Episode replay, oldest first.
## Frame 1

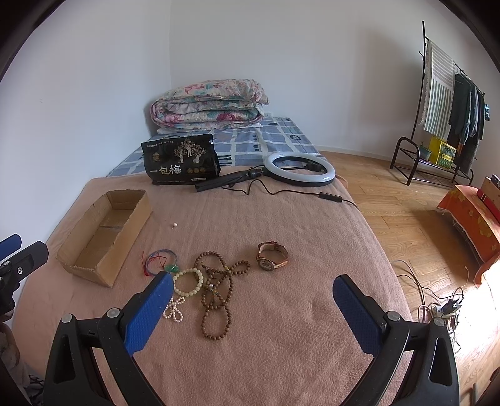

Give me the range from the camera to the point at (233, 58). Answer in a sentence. The photo places the point at (233, 58) at a depth of 45.7 inches.
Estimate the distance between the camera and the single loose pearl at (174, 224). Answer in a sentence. Judging by eye, the single loose pearl at (174, 224) is 16.9 inches from the camera.
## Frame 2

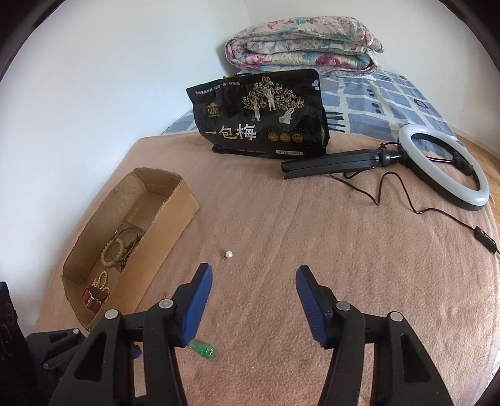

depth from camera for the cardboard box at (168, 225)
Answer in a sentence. The camera sees the cardboard box at (168, 225) at a depth of 9.5 inches.
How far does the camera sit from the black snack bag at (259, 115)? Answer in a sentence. The black snack bag at (259, 115) has a depth from the camera of 10.7 inches.
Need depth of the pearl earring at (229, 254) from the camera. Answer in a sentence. Judging by eye, the pearl earring at (229, 254) is 9.1 inches from the camera.
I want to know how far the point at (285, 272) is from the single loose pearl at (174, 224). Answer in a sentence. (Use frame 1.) The straight-line distance between the point at (285, 272) and the single loose pearl at (174, 224) is 10.7 inches.
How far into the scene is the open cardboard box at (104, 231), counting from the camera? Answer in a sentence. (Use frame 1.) The open cardboard box at (104, 231) appears at a camera distance of 15.7 inches.
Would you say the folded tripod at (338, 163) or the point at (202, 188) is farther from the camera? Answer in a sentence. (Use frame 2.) Of the folded tripod at (338, 163) and the point at (202, 188), the more distant from the viewpoint is the point at (202, 188).
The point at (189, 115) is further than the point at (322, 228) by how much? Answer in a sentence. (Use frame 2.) From the camera, the point at (189, 115) is more distant than the point at (322, 228) by 16.3 inches.
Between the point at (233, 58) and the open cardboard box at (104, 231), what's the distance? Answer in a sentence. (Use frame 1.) The open cardboard box at (104, 231) lies at a distance from the point at (233, 58) of about 61.0 inches.
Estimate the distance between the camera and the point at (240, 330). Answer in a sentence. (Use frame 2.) Judging by eye, the point at (240, 330) is 7.0 inches from the camera.
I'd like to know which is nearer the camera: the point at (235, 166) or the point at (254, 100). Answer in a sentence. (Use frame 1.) When the point at (235, 166) and the point at (254, 100) are compared by distance to the camera, the closer is the point at (235, 166).
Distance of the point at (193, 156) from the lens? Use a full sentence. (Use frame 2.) The distance from the camera to the point at (193, 156) comes out to 15.7 inches.
